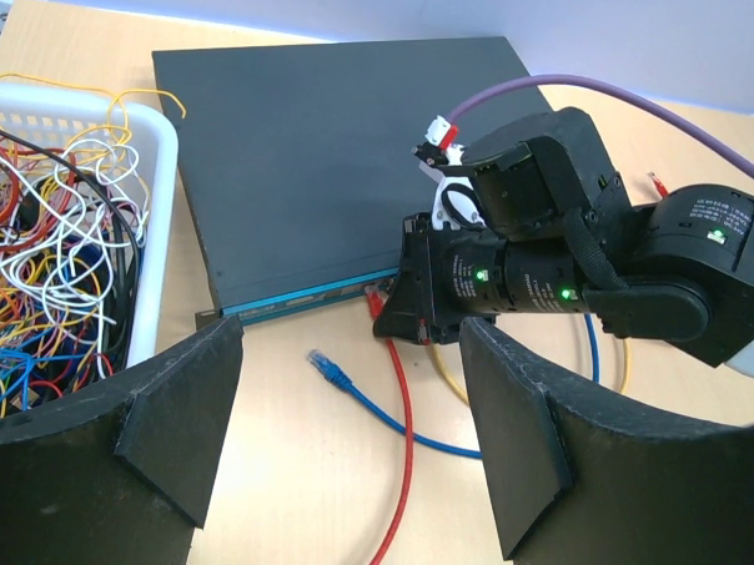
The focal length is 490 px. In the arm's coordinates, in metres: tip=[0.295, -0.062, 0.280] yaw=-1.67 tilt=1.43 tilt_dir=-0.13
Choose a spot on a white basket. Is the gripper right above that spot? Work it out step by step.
White basket: at (44, 115)
Where the gripper would land: (278, 468)
Error right in the image ~ -0.196 m
Error up in the image ~ 0.214 m
Image right, in the arm's axes = (cos(yaw), sin(yaw)) = (cos(-1.67), sin(-1.67)) = (-0.099, -0.995)
Image up, in the arm's axes = (-sin(yaw), cos(yaw)) = (0.995, -0.099)
Move = error right * image right + error up * image up = -0.196 * (-0.099, -0.995) + 0.214 * (0.995, -0.099) = (0.232, 0.174) m
New position = tip + move = (0.295, -0.062) + (0.232, 0.174) = (0.527, 0.112) m
Distance to move = sqrt(0.232**2 + 0.174**2) = 0.290 m
Lined up (within 0.02 m)? 0.290 >= 0.02, so no
